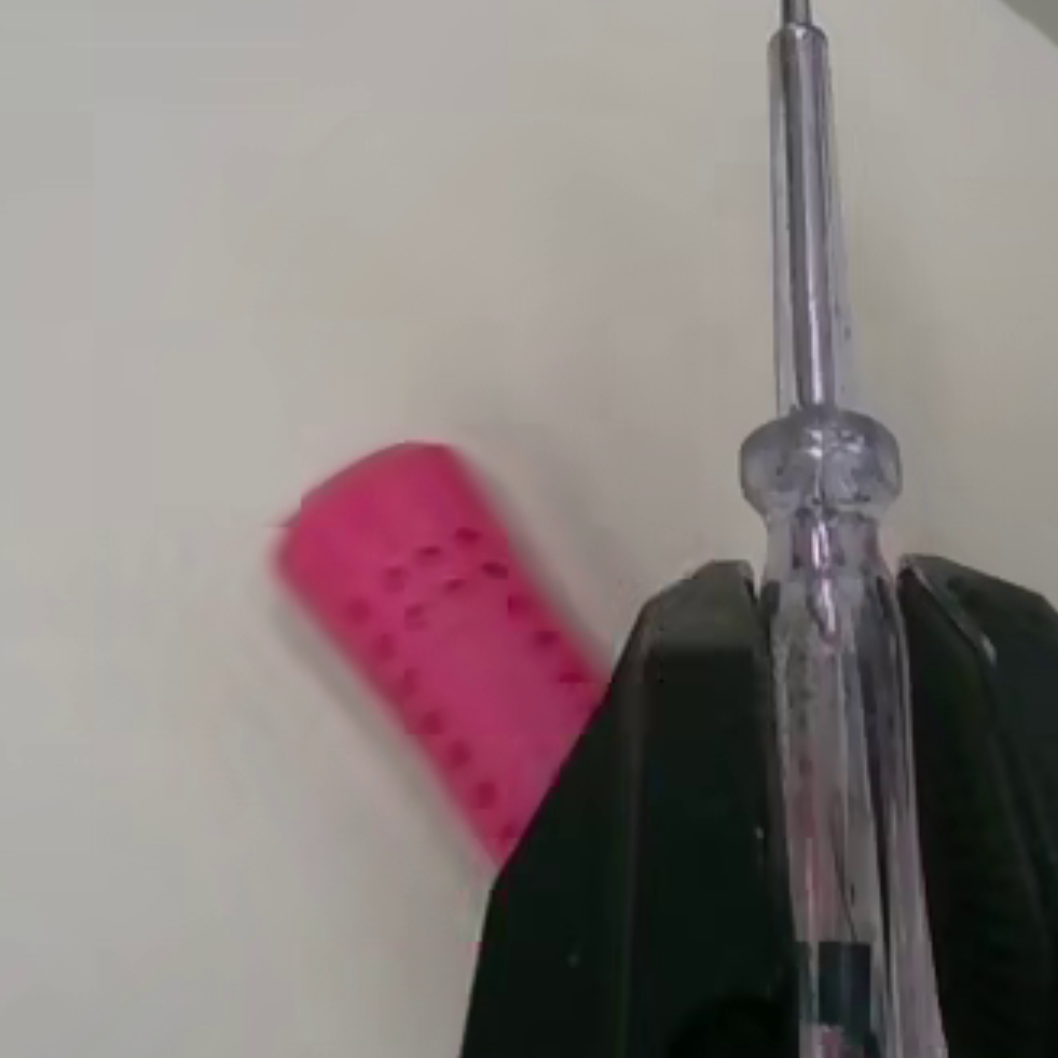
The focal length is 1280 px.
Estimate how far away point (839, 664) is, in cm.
9.6
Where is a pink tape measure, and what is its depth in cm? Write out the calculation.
Position in the image: (402, 558)
Edges: (380, 697), (535, 581)
Apparent size = √((535 − 380)² + (697 − 581)²) = 194 px
Physical size ≈ 2.0 cm
Depth = focal length × physical size / apparent size = 1280 × 2.0 / 194 = 13.2 cm
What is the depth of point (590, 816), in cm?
6.9
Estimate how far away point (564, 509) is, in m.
0.15
